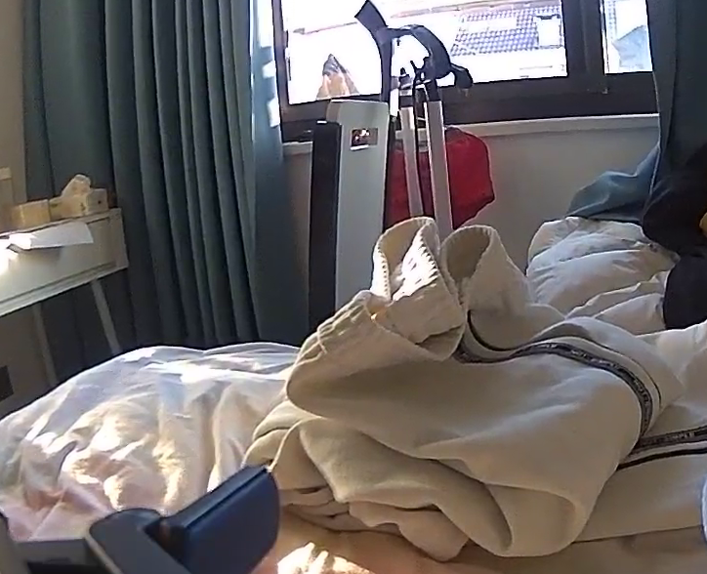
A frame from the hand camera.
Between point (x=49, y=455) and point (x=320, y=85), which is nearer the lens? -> It's point (x=49, y=455).
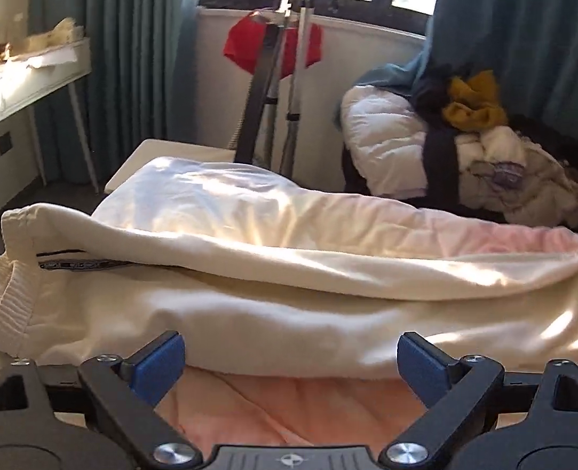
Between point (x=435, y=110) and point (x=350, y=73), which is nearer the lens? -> It's point (x=435, y=110).
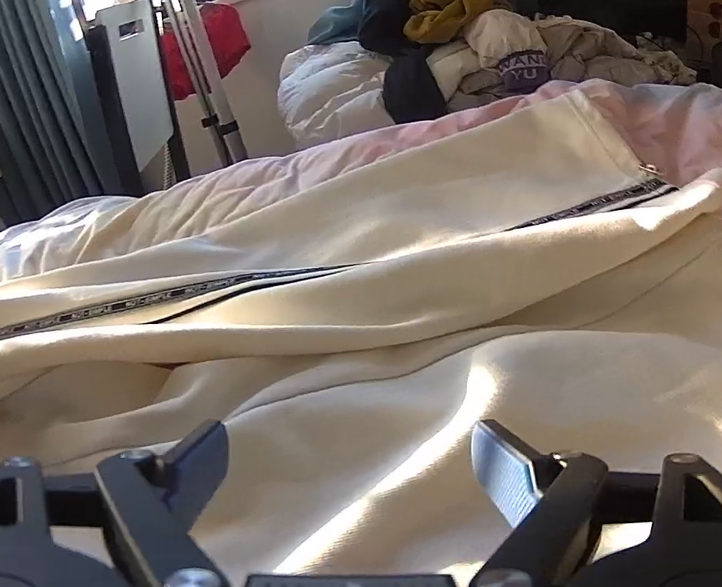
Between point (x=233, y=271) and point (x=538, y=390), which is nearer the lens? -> It's point (x=538, y=390).
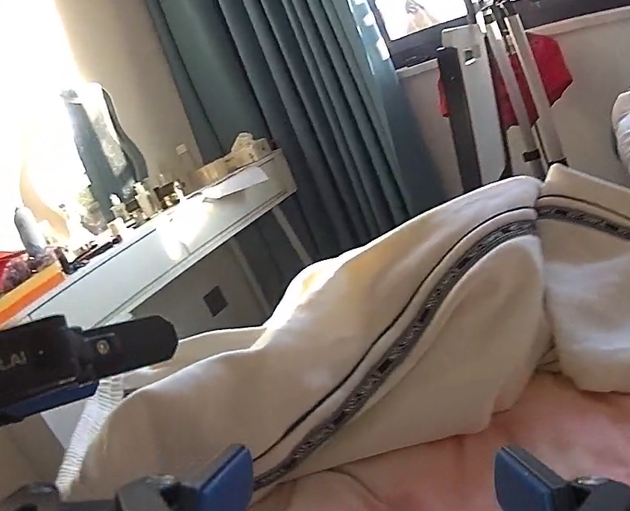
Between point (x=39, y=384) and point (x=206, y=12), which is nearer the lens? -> It's point (x=39, y=384).
